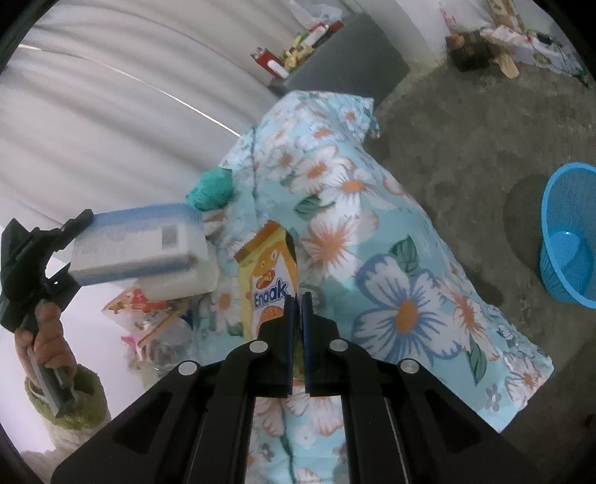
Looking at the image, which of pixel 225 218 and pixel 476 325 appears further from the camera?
pixel 225 218

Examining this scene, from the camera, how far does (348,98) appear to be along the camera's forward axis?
1.404 ft

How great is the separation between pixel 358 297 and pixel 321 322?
0.04m

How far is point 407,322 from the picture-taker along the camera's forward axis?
0.328 feet

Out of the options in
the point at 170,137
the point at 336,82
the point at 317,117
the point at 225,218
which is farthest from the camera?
the point at 170,137

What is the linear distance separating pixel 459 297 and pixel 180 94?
3.852 feet

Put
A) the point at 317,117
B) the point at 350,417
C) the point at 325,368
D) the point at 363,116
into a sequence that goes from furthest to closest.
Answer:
the point at 363,116
the point at 317,117
the point at 325,368
the point at 350,417

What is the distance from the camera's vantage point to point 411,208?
15.1 cm

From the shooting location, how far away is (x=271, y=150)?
296mm

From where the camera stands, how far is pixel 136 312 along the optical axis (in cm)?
23.2

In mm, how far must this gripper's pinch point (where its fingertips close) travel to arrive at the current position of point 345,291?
31

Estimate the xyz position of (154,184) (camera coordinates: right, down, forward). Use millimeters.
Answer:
(-792, -346, 1078)

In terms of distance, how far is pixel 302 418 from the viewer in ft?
0.37

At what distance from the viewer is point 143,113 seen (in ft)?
2.55

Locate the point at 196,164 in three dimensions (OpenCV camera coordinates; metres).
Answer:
(-0.535, -0.440, 1.100)

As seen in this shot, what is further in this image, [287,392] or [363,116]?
[363,116]

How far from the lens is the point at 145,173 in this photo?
39.99 inches

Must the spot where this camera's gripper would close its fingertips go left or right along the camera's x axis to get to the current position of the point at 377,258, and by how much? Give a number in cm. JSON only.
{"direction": "right", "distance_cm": 4.6}

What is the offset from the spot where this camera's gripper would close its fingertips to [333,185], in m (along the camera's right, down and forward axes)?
(0.030, -0.085, 0.049)

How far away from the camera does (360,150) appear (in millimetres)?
206

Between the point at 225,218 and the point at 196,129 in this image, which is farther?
the point at 196,129

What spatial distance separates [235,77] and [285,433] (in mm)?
1179

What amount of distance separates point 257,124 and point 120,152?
39.13 inches

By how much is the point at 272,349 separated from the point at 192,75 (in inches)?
45.32

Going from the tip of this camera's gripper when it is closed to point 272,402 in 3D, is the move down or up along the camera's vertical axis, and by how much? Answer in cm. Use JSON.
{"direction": "down", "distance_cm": 7.3}

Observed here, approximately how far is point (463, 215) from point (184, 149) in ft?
3.99

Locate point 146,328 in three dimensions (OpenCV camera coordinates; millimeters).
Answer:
(-170, 94, 210)
